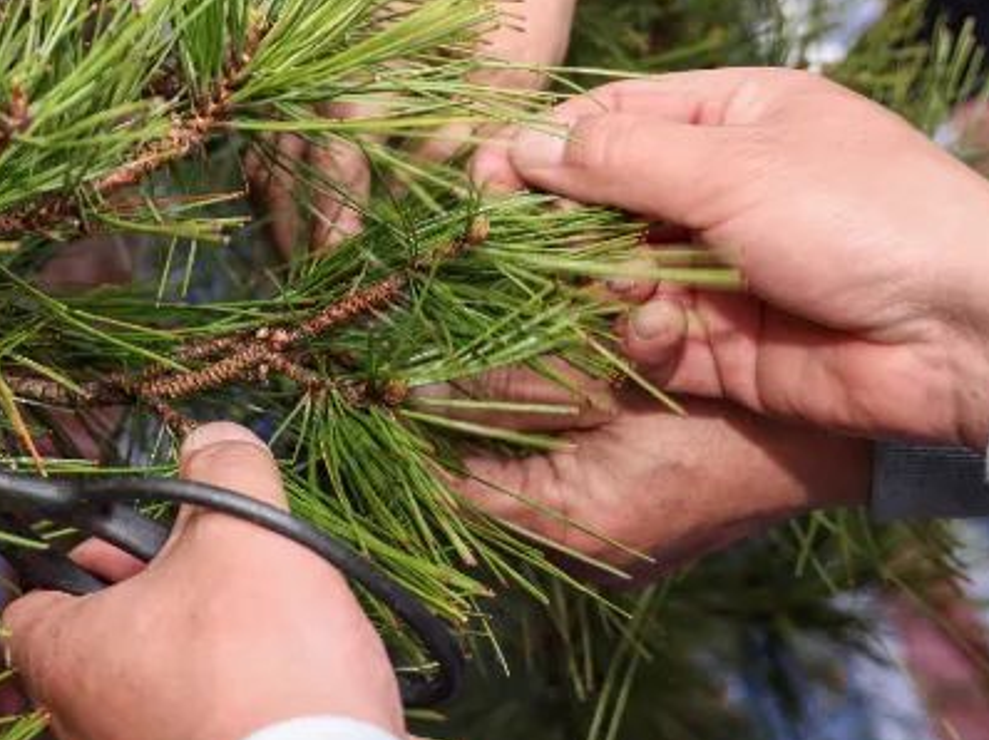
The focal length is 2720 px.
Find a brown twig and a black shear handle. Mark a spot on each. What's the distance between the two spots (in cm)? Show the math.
Brown twig: at (274, 346), depth ~ 67.1 cm
Black shear handle: at (150, 535), depth ~ 65.4 cm
Difference in the image plane ~ 5.5 cm
Depth difference = 67.1 - 65.4 = 1.7 cm
Total distance = sqrt(difference in the image plane**2 + depth difference**2) = sqrt(5.5**2 + 1.7**2) = 5.8 cm
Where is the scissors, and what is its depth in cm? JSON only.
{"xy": [58, 497], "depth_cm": 63.7}
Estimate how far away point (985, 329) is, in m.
0.721
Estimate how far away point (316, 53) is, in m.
0.624
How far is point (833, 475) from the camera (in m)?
0.800
